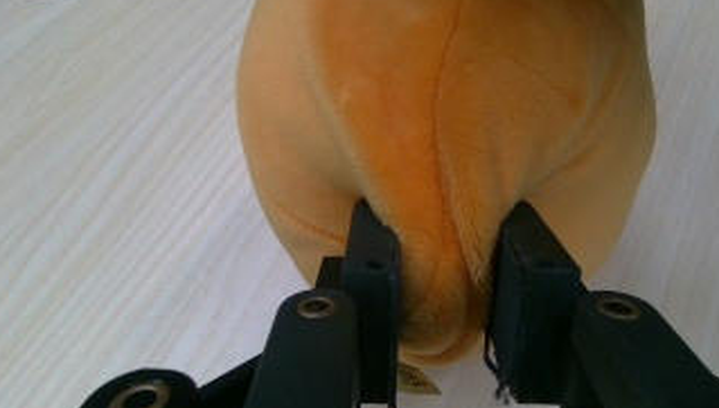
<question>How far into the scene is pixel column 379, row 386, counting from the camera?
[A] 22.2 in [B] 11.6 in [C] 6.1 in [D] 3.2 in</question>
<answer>D</answer>
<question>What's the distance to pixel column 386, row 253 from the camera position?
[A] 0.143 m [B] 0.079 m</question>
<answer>B</answer>
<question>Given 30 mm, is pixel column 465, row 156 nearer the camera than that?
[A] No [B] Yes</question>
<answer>A</answer>
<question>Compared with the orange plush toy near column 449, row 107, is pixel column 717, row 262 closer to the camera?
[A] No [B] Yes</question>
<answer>A</answer>
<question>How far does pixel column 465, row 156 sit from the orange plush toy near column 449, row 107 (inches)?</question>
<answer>0.3 in.</answer>
